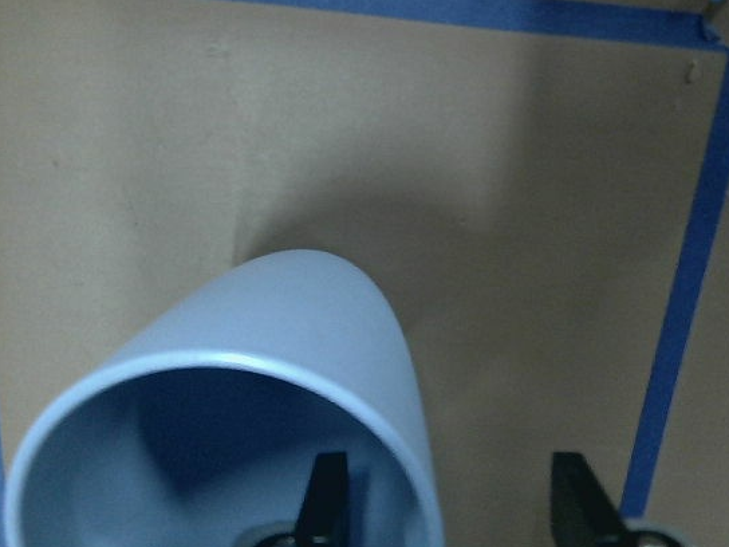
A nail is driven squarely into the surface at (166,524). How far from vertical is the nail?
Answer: 85°.
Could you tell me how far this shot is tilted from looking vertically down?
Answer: 20°.
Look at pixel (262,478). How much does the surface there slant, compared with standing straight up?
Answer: 6°.
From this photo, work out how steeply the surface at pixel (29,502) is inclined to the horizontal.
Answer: 81°.
